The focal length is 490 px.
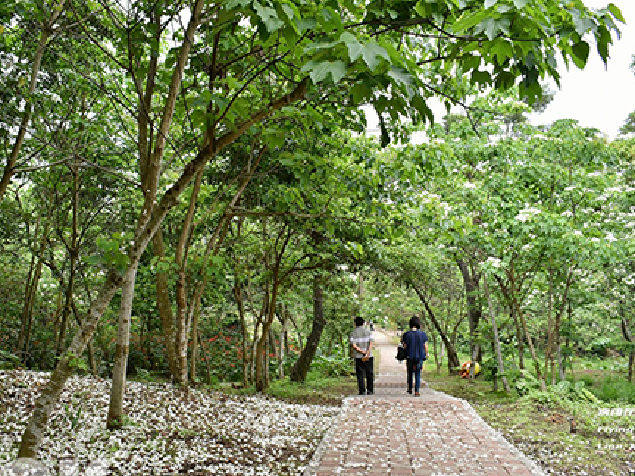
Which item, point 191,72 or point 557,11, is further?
point 191,72

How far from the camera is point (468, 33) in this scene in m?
3.05

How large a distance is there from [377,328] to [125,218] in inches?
1326

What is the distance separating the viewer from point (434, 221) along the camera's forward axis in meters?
5.64

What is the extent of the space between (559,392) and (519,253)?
2.42 meters

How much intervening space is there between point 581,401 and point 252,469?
6522mm

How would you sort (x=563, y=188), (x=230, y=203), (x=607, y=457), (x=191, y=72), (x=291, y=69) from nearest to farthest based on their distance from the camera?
(x=291, y=69)
(x=191, y=72)
(x=607, y=457)
(x=230, y=203)
(x=563, y=188)

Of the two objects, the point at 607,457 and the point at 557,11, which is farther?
the point at 607,457

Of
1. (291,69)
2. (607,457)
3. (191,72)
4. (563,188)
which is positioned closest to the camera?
(291,69)

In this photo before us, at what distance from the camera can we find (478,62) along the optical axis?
9.10ft

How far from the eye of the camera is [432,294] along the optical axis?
13870 mm

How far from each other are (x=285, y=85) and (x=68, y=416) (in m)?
4.14

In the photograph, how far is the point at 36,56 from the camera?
553cm

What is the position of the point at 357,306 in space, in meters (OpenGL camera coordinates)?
(1.06, -1.85, -13.41)

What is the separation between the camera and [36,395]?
16.6 feet

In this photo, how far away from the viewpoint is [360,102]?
7.06ft

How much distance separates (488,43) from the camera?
2522mm

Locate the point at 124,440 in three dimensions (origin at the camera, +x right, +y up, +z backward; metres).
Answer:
(-1.75, -1.82, -4.30)

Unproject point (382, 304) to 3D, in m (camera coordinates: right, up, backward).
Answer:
(2.11, -2.19, -16.33)

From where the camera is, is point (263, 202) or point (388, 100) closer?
point (388, 100)

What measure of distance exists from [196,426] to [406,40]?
14.2 ft

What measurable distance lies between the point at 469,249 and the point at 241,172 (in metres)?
6.27

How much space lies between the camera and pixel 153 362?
382 inches
